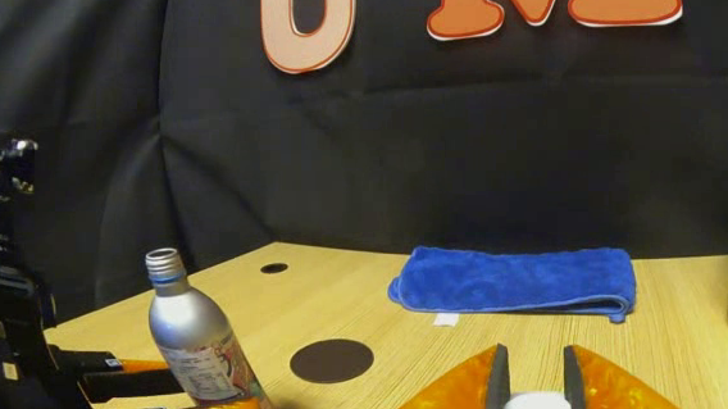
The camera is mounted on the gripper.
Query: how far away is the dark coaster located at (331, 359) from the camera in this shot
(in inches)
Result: The dark coaster located at (331, 359) sits about 16.5 inches away.
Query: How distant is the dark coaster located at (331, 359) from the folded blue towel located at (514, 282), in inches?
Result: The distance is about 9.8 inches.
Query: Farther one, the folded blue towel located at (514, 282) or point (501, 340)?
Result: Probably the folded blue towel located at (514, 282).
